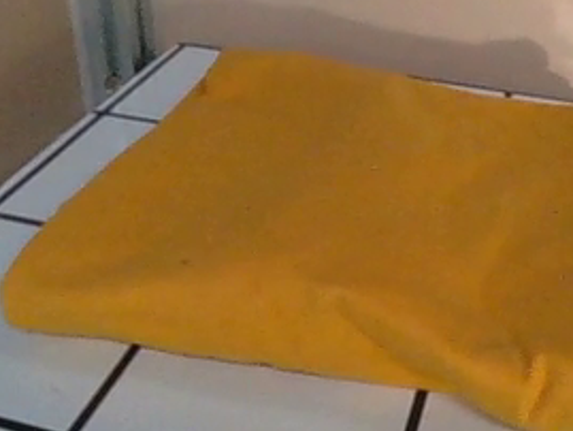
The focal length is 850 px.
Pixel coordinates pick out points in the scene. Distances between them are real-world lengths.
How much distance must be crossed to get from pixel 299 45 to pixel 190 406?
29.7 cm

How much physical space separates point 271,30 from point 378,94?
143 mm

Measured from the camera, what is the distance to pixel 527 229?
0.304 meters

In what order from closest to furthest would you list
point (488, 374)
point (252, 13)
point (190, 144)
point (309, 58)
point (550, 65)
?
point (488, 374) < point (190, 144) < point (309, 58) < point (550, 65) < point (252, 13)

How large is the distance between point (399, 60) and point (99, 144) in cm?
18.6

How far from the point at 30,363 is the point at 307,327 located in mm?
99

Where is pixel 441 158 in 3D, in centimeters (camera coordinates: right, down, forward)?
(6.5, -2.3, 34.6)

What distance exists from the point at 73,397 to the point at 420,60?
0.995ft

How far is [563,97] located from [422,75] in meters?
0.083

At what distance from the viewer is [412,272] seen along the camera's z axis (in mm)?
273

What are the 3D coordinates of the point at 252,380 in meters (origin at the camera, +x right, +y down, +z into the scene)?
(-0.011, 0.055, 0.281)

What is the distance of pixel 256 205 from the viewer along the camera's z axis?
308mm

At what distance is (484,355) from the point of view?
0.245 m

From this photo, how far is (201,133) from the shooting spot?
14.60 inches

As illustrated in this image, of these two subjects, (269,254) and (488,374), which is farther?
(269,254)

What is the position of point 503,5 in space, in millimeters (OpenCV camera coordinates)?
(122, -117, 465)

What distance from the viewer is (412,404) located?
0.889ft

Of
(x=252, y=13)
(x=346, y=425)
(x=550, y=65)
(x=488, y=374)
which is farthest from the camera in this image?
(x=252, y=13)

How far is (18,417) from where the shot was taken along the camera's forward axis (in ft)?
0.885

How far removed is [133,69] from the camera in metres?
0.540

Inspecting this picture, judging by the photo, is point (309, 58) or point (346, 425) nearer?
point (346, 425)

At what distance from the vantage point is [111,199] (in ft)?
1.051
